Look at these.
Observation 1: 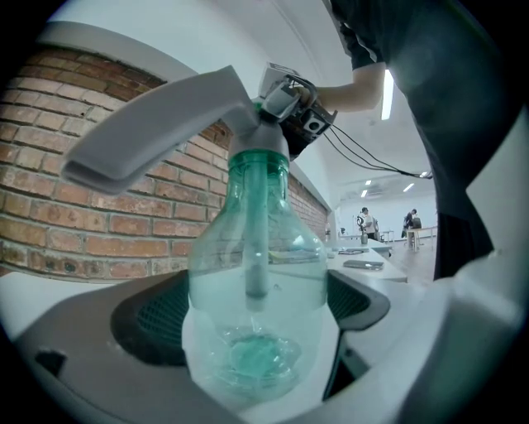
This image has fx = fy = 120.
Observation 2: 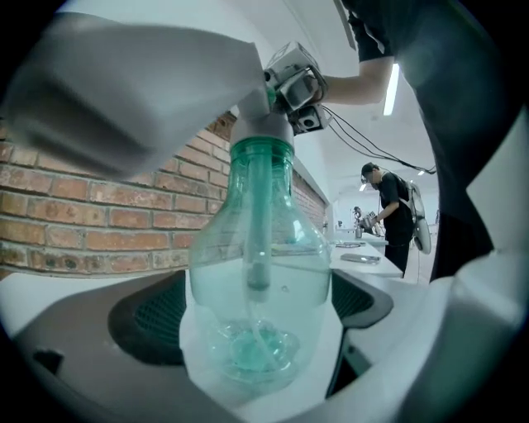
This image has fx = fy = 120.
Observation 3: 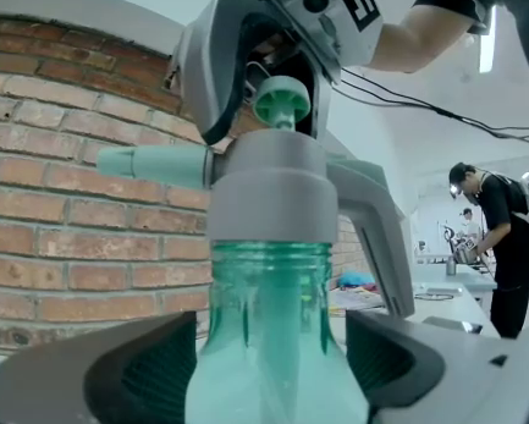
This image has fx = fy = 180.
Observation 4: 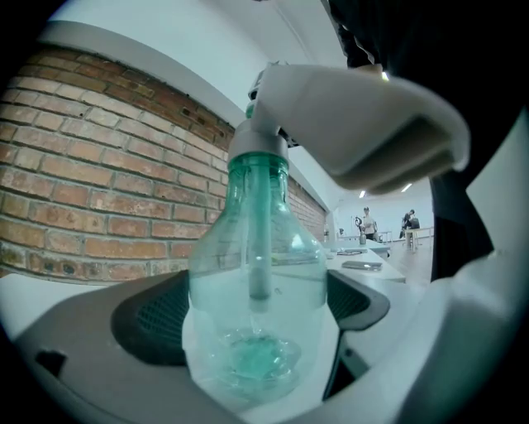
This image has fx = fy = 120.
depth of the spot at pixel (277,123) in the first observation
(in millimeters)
It's roughly 117 mm from the lens.
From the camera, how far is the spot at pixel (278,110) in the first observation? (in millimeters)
I'd say 108 mm.
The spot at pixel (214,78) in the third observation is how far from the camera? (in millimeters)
It's roughly 69 mm from the lens.
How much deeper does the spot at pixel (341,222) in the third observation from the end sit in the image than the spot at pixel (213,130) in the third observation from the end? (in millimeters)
Estimated 3423 mm.
